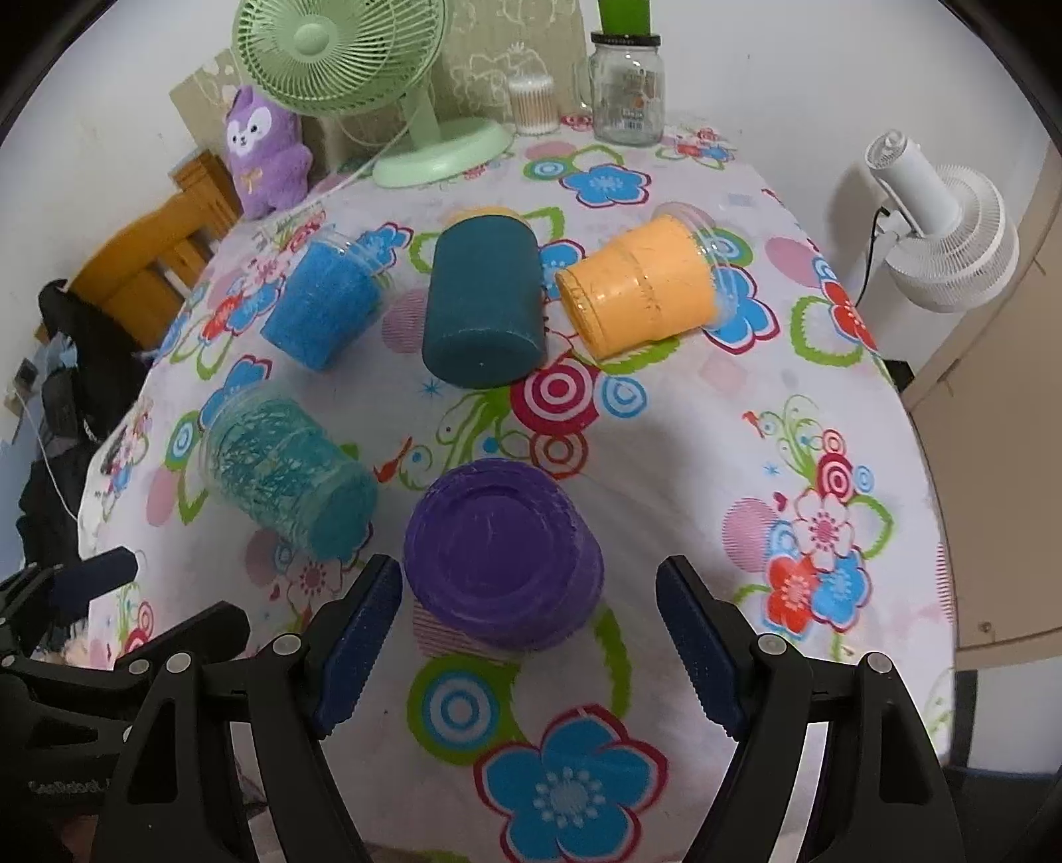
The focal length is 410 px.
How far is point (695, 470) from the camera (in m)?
0.192
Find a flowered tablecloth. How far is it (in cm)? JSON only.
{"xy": [830, 411], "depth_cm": 19.3}
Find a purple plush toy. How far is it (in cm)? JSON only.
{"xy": [265, 154], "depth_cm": 33.5}
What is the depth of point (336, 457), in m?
0.178
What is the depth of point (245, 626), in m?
0.103
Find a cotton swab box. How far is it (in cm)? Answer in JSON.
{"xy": [531, 104], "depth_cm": 35.1}
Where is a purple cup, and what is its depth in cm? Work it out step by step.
Location: (504, 565)
Edge pixels: (425, 609), (575, 508)
Apparent size = sqrt((575 - 425)^2 + (609 - 508)^2) = 181 px
True size: about 5.2 cm
Distance from the camera = focal length * true size / apparent size = 410 * 5.2 / 181 = 11.8 cm
